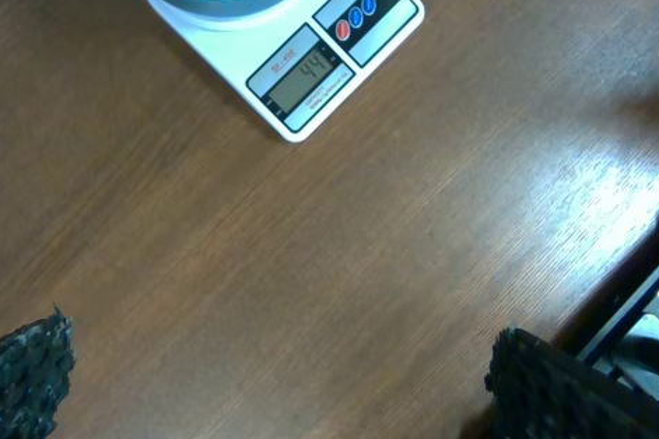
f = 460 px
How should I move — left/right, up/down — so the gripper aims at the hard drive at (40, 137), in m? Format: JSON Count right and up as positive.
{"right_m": null, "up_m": null}
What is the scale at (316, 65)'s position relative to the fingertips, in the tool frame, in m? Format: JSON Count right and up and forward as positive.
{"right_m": 0.021, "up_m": 0.003, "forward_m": 0.285}
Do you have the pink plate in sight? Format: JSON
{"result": false}
